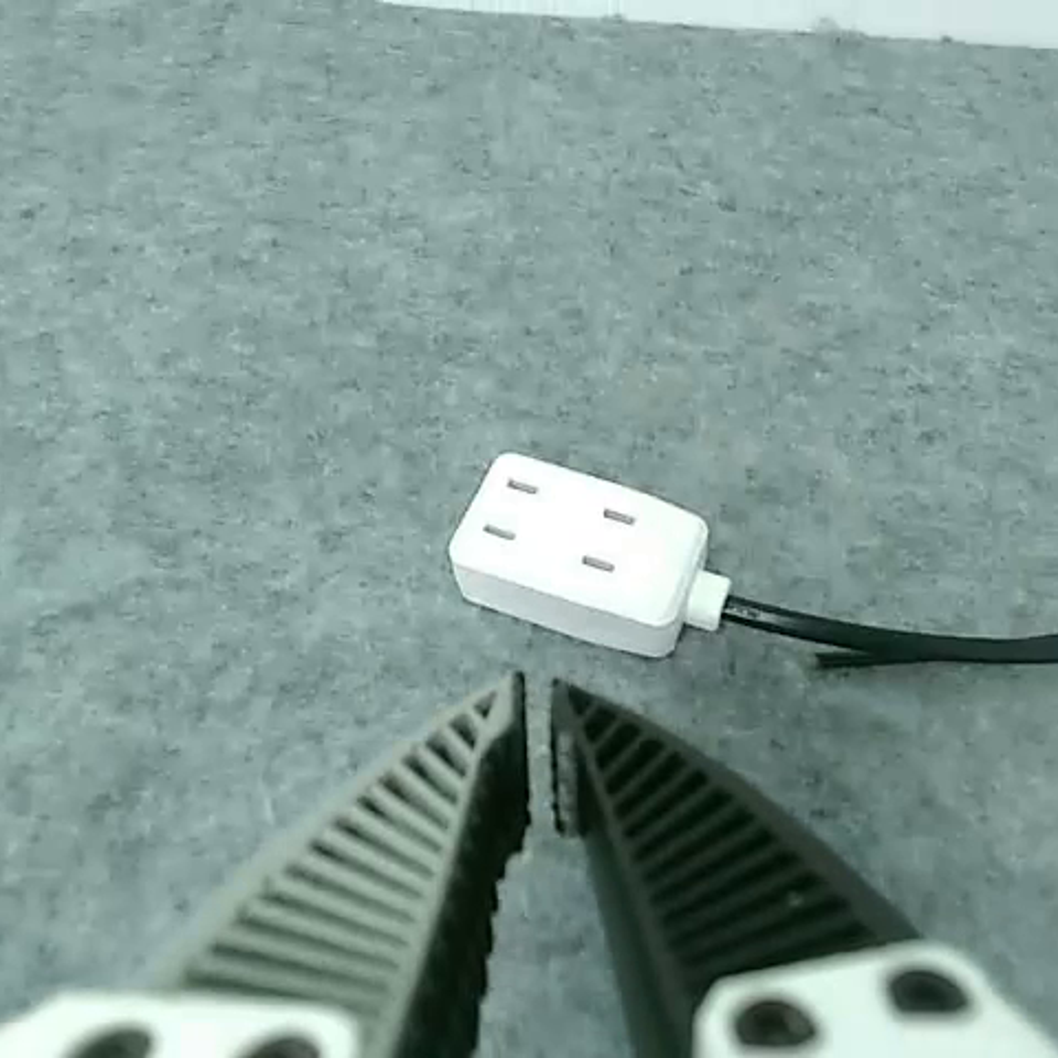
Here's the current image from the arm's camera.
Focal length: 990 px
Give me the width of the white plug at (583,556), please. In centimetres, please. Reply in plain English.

The physical width of the white plug at (583,556) comes out to 3.3 cm.

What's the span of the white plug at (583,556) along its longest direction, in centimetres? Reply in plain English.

Based on the photo, the length of the white plug at (583,556) is estimated at 5.7 cm.

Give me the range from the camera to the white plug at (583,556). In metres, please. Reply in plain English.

The distance between the lens and the white plug at (583,556) is 0.202 m.

